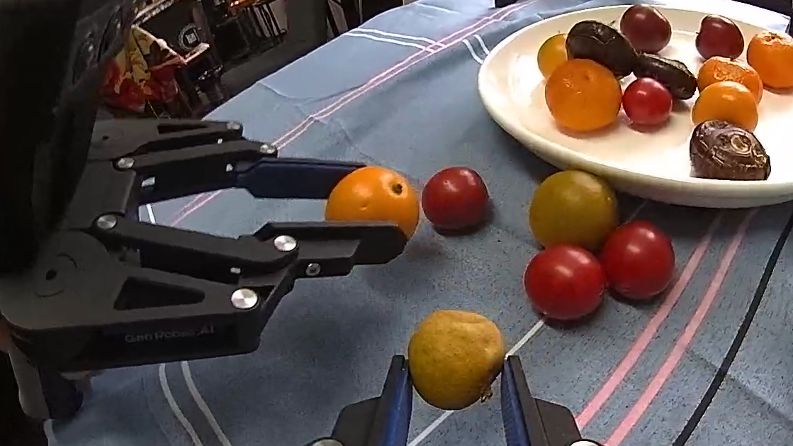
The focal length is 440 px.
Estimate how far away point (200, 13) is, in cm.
313.9
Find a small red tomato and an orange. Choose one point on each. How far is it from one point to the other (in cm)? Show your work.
Small red tomato: at (562, 276), depth ≈ 15.6 cm
Orange: at (373, 193), depth ≈ 16.4 cm
Difference in the image plane ≈ 7.7 cm
Depth difference = 16.4 − 15.6 = 0.8 cm
Total distance = √(difference in the image plane² + depth difference²) = √(7.7² + 0.8²) = 7.7 cm
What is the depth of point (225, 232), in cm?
26.2
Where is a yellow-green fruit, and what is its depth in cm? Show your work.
Location: (456, 350)
Edge pixels: (456, 310), (456, 409)
Span in the image = 409 − 310 = 99 px
True span ≈ 2.7 cm
Distance = focal length × true span / span in the image = 440 × 2.7 / 99 = 12.0 cm
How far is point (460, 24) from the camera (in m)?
0.425
